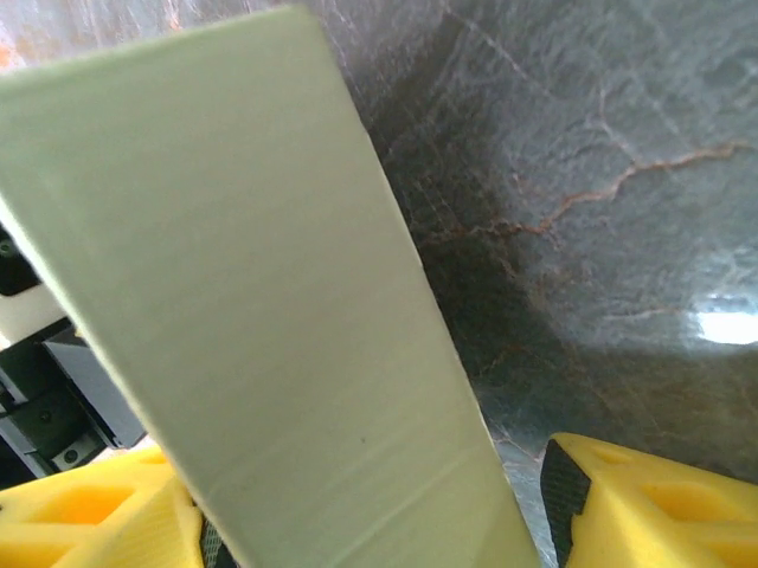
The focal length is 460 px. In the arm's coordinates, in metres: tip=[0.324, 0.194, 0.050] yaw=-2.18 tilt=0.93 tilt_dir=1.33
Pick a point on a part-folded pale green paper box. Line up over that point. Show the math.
Part-folded pale green paper box: pixel (198, 201)
Spot straight below the gripper: (494, 370)
Offset right in the picture ≈ -0.017 m
Offset up in the picture ≈ 0.058 m
Picture right, in the arm's axes = (cos(yaw), sin(yaw)) = (cos(-2.18), sin(-2.18)) = (-0.572, -0.820)
Picture up, in the arm's axes = (-sin(yaw), cos(yaw)) = (0.820, -0.572)
Move = offset right × picture right + offset up × picture up = -0.017 × (-0.572, -0.820) + 0.058 × (0.820, -0.572) = (0.057, -0.019) m
New position = tip + move = (0.324, 0.194) + (0.057, -0.019) = (0.381, 0.175) m
Distance to move = √(0.057² + (-0.019)²) = 0.060 m
Lined up to begin with (within 0.02 m)? 0.060 ≥ 0.02, so no
